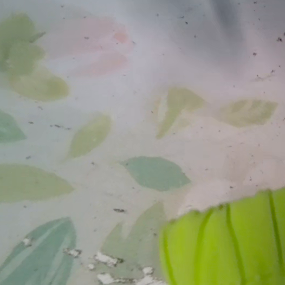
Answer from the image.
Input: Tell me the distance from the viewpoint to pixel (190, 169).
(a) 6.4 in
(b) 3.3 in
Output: (a) 6.4 in
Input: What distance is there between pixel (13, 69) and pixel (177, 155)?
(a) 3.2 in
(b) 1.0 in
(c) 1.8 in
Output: (a) 3.2 in
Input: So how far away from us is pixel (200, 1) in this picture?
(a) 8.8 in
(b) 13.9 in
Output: (a) 8.8 in
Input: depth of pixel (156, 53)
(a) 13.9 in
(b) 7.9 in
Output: (b) 7.9 in
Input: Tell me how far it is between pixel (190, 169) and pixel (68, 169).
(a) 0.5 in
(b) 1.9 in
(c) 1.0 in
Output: (b) 1.9 in
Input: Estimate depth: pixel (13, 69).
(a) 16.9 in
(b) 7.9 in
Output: (b) 7.9 in
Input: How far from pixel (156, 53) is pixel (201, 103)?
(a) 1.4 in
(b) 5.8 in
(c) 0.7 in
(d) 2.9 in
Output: (a) 1.4 in
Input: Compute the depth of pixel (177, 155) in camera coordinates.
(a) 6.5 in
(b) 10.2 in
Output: (a) 6.5 in
